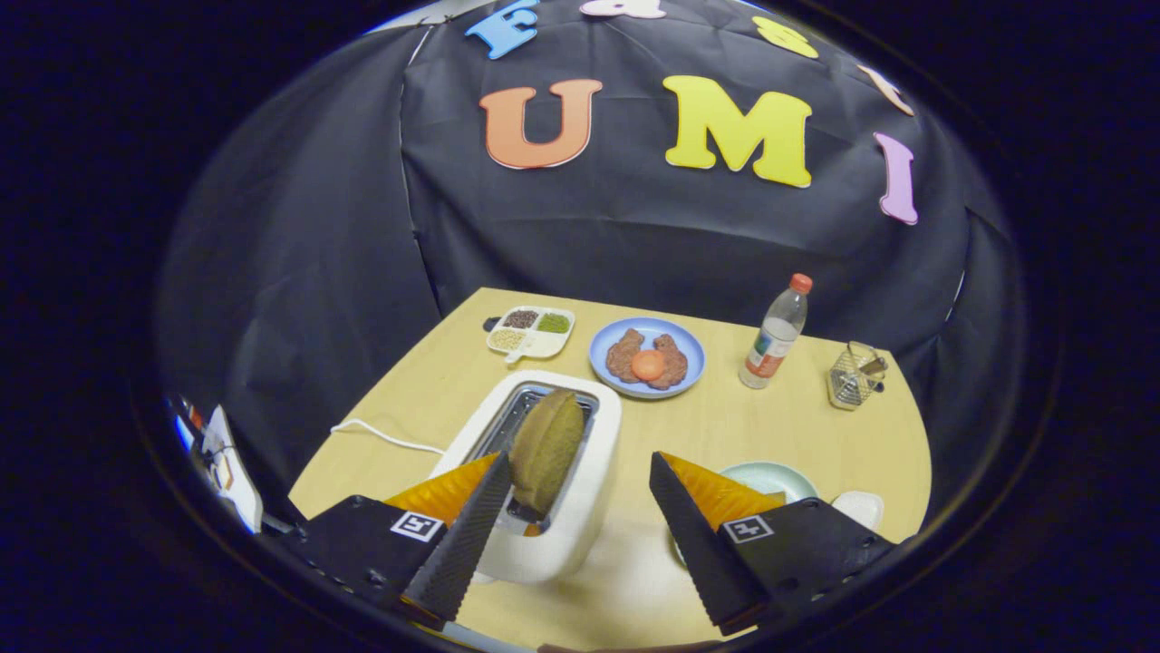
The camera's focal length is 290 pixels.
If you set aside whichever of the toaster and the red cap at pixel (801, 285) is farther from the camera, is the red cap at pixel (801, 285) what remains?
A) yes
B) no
B
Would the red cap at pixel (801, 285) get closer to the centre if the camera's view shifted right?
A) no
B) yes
B
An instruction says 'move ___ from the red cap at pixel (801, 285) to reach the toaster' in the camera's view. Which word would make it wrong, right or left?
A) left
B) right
B
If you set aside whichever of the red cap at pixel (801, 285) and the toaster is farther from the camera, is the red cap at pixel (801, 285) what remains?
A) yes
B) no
B
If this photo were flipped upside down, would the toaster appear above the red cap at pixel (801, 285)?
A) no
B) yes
B
